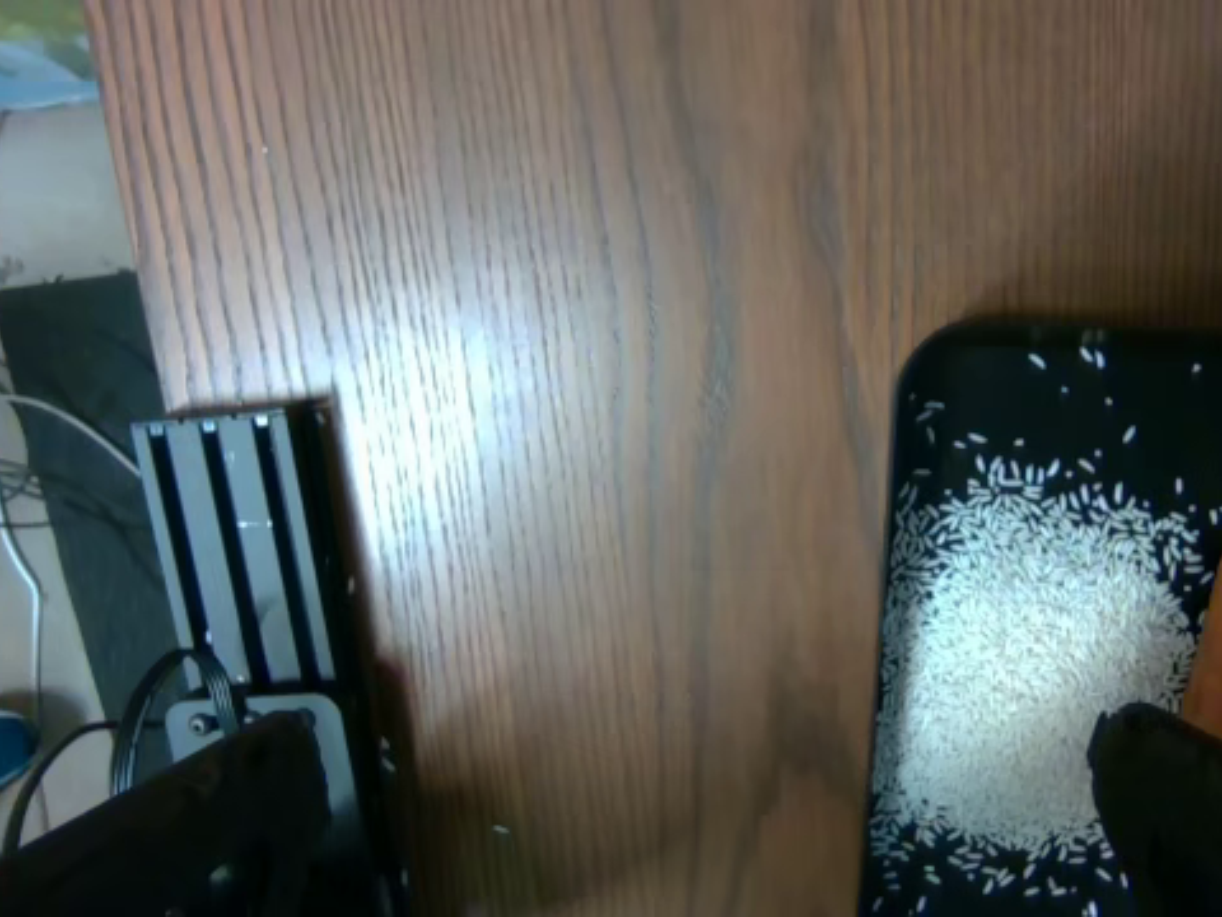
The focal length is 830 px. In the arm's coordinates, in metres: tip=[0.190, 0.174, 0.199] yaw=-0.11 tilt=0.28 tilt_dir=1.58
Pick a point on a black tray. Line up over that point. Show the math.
Black tray: at (922, 510)
Going straight down, the gripper lands at: (717, 447)
Gap right in the picture ~ 0.076 m
Gap up in the picture ~ -0.022 m
Picture right, in the arm's axes = (cos(yaw), sin(yaw)) = (cos(-0.11), sin(-0.11)) = (0.994, -0.110)
Picture up, in the arm's axes = (-sin(yaw), cos(yaw)) = (0.110, 0.994)
Move = gap right * picture right + gap up * picture up = 0.076 * (0.994, -0.110) + (-0.022) * (0.110, 0.994) = (0.073, -0.030) m
Target = tip + move = (0.190, 0.174) + (0.073, -0.030) = (0.263, 0.144) m
Length of the move = sqrt(0.073**2 + (-0.030)**2) = 0.079 m
Already lined up (within 0.02 m)? 0.079 >= 0.02, so no
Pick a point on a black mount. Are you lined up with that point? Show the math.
Black mount: at (263, 587)
Going straight down, the gripper lands at: (717, 447)
Gap right in the picture ~ -0.169 m
Gap up in the picture ~ -0.055 m
Picture right, in the arm's axes = (cos(yaw), sin(yaw)) = (cos(-0.11), sin(-0.11)) = (0.994, -0.110)
Picture up, in the arm's axes = (-sin(yaw), cos(yaw)) = (0.110, 0.994)
Move = gap right * picture right + gap up * picture up = -0.169 * (0.994, -0.110) + (-0.055) * (0.110, 0.994) = (-0.174, -0.036) m
Target = tip + move = (0.190, 0.174) + (-0.174, -0.036) = (0.016, 0.138) m
Length of the move = sqrt((-0.174)**2 + (-0.036)**2) = 0.178 m
Lined up (within 0.02 m)? 0.178 >= 0.02, so no
